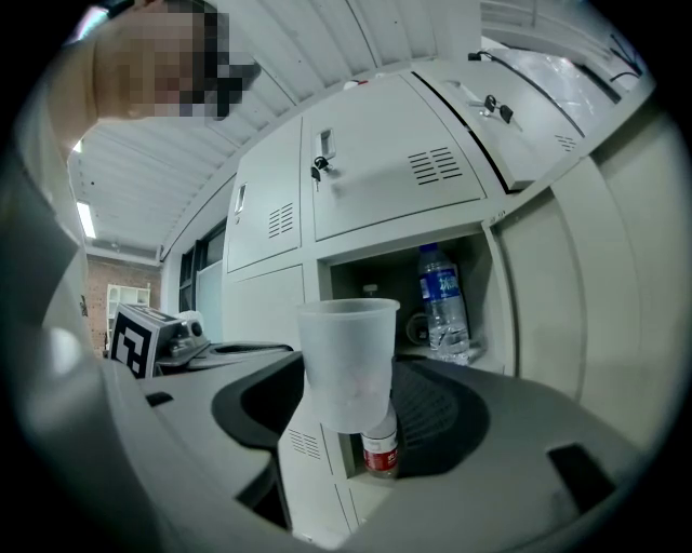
Input: Report the point-to-point distance between the blue label at column 441, row 283 and the translucent plastic cup at column 346, row 362. (Unit: inches)
Output: About 9.1 inches, straight-line.
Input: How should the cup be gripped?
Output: Gently, to avoid crushing it.
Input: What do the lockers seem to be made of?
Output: They seem to be made of painted metal.
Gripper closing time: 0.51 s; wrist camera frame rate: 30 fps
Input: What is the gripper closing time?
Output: 0.51 s
Input: Going by depth from the camera, is the translucent plastic cup at column 346, row 362 the nearer one relative to the blue label at column 441, row 283?
Output: Yep
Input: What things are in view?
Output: A translucent cup, bottles, pale lockers with keys, a black-and-white marker and part of a person are in view.
